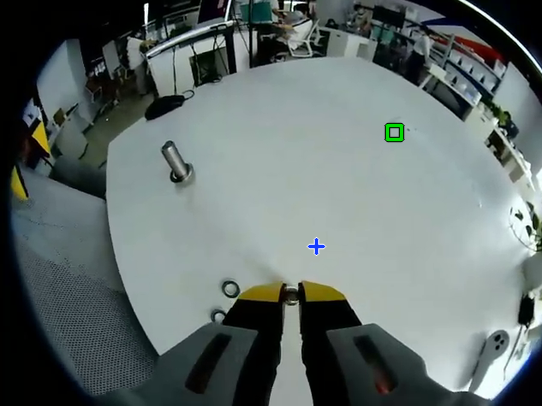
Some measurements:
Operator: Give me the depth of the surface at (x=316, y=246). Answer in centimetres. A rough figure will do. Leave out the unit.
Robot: 19
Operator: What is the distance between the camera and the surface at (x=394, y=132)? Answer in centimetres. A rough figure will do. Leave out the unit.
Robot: 29
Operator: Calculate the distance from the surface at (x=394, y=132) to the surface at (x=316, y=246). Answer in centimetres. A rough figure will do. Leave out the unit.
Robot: 30
